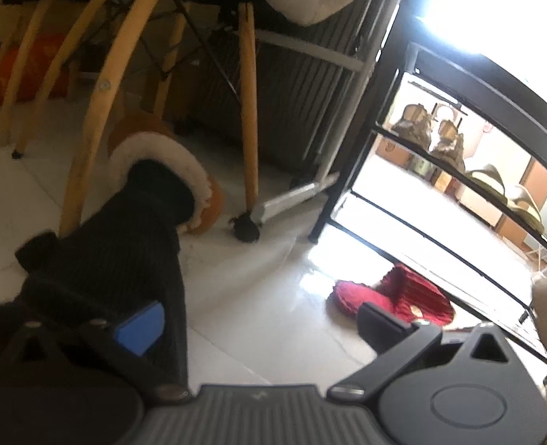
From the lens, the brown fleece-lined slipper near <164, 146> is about 0.399 m away.
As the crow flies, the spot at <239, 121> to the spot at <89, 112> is 0.530 m.
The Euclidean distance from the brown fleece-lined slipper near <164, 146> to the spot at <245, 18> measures 0.250 m.
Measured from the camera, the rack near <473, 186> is 0.454 m away.
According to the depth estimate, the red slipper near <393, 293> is 0.484 m from the camera.
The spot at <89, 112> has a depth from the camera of 0.266 m.
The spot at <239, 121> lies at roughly 0.763 m from the camera.
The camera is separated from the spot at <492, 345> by 0.073 m.
